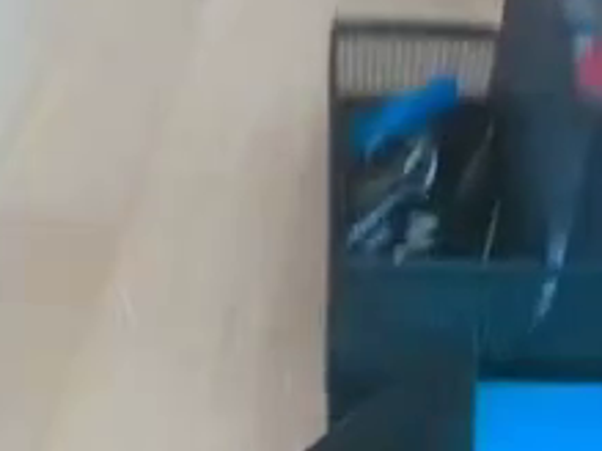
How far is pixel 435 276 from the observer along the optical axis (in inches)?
8.28

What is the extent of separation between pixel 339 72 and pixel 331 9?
0.081 meters

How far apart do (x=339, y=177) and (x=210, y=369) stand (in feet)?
0.208

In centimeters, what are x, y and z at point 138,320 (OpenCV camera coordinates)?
(-4.3, 2.7, 26.6)

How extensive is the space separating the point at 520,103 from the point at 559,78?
0.023 metres

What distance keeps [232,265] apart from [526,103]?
100 mm

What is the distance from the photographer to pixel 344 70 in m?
0.280

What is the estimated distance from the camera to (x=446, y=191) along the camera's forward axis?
25.2 cm

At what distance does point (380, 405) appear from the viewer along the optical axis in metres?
0.087

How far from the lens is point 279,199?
0.292 m

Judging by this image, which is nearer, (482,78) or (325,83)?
(482,78)

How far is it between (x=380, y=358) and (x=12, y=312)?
0.107 meters

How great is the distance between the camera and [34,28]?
0.347 m

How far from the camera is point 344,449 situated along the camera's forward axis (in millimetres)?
77

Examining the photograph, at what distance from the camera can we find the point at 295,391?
248 millimetres

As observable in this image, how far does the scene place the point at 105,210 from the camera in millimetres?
292

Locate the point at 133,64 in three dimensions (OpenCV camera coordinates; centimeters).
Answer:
(-5.5, -5.6, 33.4)

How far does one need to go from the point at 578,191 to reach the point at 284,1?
186mm

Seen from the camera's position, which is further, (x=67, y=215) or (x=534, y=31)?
(x=67, y=215)

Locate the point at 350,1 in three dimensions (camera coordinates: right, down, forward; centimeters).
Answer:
(2.1, -8.7, 35.5)

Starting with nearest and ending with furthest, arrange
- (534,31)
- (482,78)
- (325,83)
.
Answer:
(534,31)
(482,78)
(325,83)

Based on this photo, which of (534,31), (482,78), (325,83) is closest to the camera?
(534,31)
